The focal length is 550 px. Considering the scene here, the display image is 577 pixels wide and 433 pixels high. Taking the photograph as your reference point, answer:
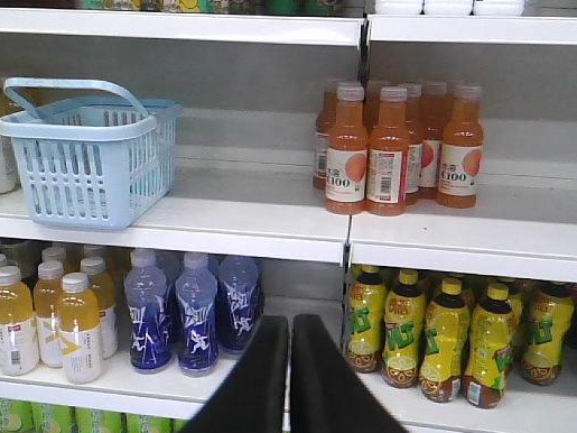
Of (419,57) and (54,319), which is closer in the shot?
(54,319)

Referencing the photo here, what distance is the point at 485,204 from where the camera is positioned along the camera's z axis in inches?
36.62

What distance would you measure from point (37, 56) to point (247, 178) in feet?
1.63

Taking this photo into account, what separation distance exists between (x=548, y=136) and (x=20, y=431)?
1.20m

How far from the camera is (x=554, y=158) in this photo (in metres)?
1.02

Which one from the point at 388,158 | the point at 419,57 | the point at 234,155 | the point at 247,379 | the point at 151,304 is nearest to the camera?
the point at 247,379

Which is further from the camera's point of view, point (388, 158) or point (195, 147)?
point (195, 147)

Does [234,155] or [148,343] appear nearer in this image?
[148,343]

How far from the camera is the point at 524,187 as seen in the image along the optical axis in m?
1.03

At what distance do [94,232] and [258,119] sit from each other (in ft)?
1.38

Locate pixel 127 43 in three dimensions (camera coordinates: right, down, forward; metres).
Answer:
(-0.314, -0.337, 1.085)

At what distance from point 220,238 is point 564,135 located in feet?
2.17

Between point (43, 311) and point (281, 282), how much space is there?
48.2 cm

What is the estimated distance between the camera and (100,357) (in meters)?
0.94

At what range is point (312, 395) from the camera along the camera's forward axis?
84 mm

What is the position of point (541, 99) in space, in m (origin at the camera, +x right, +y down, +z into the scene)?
(0.455, -0.211, 1.003)

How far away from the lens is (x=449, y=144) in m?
0.90

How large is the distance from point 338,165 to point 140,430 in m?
0.68

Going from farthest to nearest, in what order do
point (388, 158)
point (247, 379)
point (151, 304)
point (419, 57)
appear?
point (419, 57), point (151, 304), point (388, 158), point (247, 379)

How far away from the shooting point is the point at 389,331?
91.5 cm

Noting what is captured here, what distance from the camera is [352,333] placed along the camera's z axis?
38.08 inches

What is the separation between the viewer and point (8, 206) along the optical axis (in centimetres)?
88.0

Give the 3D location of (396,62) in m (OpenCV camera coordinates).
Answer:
(0.197, -0.284, 1.024)
